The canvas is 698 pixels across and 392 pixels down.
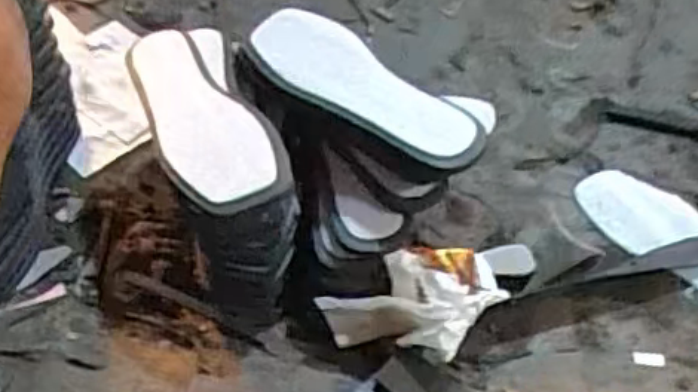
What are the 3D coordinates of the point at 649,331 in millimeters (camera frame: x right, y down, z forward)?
(269, 122, 766)

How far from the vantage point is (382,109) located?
2.464ft

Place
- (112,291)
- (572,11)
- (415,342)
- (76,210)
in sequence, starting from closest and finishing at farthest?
1. (415,342)
2. (112,291)
3. (76,210)
4. (572,11)

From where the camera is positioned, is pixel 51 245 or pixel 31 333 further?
pixel 51 245

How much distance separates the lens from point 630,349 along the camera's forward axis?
0.76m

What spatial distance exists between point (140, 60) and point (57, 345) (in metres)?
0.28

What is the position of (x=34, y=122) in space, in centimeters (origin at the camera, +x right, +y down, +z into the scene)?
(-27.5, -6.4, 73.5)

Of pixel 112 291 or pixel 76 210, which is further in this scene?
pixel 76 210

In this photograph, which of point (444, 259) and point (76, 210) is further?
point (76, 210)

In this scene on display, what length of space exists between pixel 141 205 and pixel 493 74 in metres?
0.42

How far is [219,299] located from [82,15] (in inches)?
20.47

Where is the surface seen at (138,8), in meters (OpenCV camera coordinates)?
(-0.268, -0.240, 1.078)

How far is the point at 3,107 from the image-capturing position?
0.37m

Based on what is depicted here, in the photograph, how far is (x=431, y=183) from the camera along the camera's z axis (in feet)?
2.38

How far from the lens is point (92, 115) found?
3.166 feet

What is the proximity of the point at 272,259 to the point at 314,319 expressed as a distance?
6.7 centimetres

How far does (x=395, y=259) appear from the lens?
2.359 ft

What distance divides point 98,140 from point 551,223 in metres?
0.49

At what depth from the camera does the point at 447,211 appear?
84.7cm

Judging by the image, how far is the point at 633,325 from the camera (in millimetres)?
769

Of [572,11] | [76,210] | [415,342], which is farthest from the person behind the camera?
[572,11]

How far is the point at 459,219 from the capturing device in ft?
2.75

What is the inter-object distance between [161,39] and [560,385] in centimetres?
48.6
